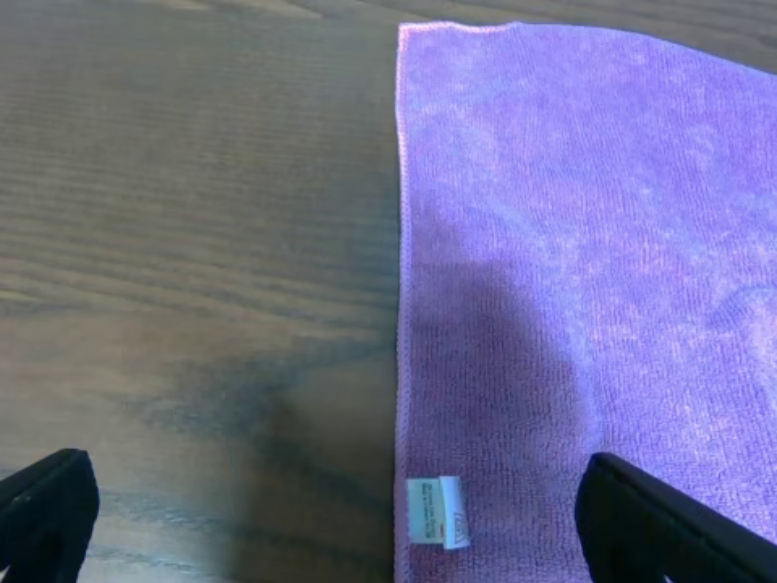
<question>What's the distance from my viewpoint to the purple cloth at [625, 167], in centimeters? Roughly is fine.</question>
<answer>Roughly 25 centimeters from the viewpoint.</answer>
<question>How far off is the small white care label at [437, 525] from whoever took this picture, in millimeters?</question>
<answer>I'd estimate 181 millimeters.</answer>
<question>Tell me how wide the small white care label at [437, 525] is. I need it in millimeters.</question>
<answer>20 millimeters wide.</answer>
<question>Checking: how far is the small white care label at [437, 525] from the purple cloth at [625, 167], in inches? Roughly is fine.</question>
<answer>Straight line: 7 inches.</answer>
